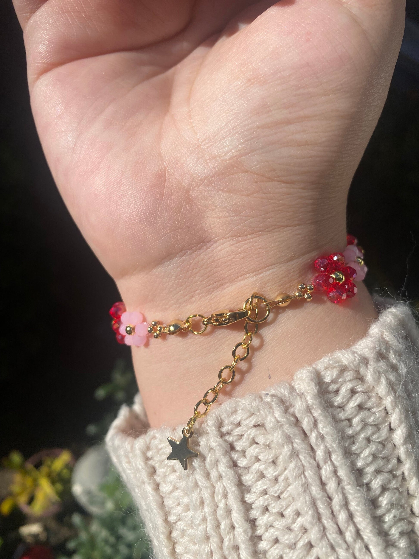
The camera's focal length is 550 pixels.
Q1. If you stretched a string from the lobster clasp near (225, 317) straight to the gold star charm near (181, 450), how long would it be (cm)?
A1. 3.1

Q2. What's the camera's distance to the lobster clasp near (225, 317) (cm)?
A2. 12.7

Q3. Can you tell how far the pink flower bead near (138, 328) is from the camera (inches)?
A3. 5.5

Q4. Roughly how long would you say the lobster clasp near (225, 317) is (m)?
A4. 0.011

